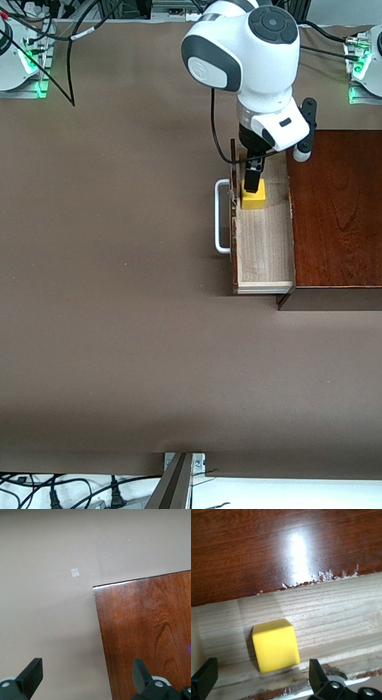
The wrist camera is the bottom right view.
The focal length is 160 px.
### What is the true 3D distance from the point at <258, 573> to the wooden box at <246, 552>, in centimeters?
Around 2.0 cm, point to point.

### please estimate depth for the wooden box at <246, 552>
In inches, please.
The depth is 5.0 in.

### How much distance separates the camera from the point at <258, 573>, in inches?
Around 5.1 in.

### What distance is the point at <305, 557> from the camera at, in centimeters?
Looks like 13.5 cm.

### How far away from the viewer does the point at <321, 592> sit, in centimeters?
Estimated at 23.6 cm.

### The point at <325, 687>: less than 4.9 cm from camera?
no

